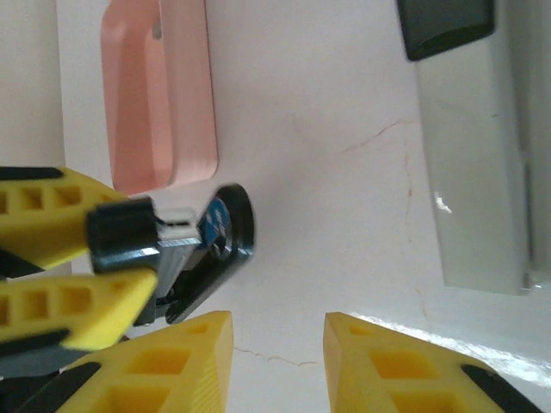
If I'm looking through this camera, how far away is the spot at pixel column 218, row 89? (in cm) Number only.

27.1

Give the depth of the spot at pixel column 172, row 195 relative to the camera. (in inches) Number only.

13.2

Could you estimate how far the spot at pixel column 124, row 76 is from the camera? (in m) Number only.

0.348

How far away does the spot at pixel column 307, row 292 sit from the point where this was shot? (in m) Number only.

0.214

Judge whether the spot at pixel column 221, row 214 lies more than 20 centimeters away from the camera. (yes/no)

No

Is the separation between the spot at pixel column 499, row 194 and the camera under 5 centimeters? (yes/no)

No

